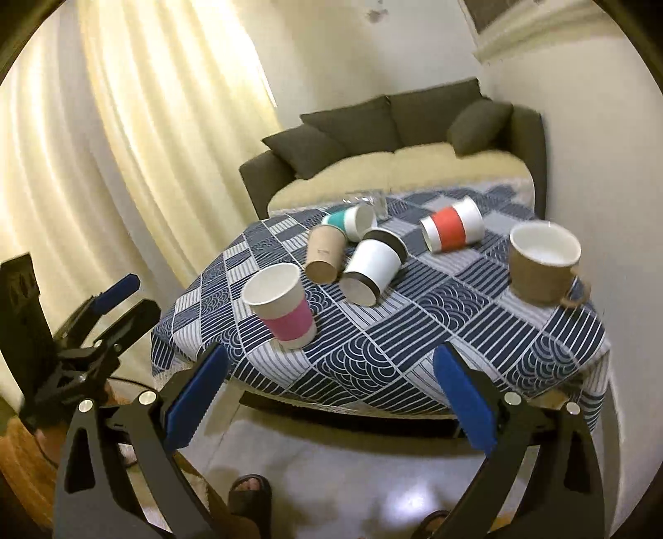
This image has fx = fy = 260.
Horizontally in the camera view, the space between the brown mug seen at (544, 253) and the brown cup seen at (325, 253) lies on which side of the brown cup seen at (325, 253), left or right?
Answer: Right.
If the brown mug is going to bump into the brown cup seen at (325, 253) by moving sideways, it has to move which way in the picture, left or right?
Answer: Left.
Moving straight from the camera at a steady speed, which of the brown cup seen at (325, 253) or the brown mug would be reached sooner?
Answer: The brown mug.
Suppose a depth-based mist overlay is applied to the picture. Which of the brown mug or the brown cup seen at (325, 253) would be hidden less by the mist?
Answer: The brown mug.
